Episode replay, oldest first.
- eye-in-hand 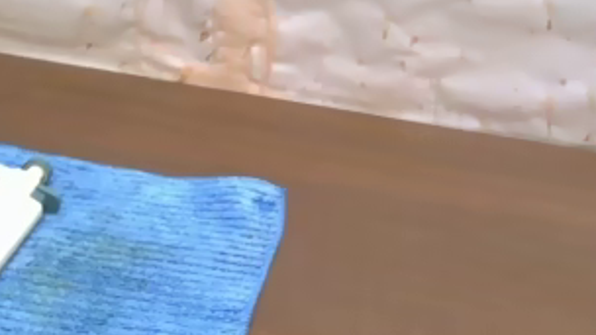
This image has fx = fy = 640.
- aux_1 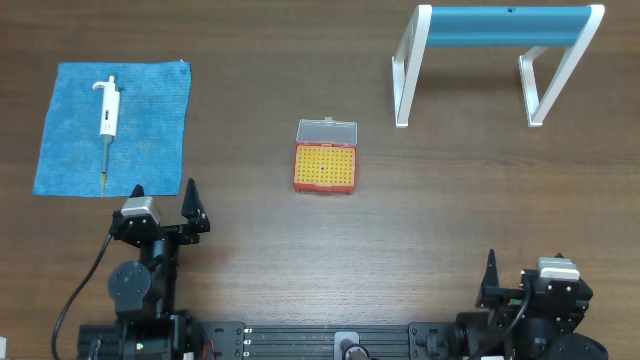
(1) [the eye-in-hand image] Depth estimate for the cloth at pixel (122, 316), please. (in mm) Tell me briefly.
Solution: It's roughly 339 mm from the lens.
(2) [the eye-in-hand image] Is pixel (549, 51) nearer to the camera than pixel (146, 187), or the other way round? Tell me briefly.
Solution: Pixel (146, 187) sits closer.
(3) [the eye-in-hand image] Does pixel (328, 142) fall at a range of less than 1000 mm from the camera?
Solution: Yes
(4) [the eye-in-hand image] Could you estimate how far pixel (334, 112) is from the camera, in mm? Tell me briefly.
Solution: Approximately 613 mm.
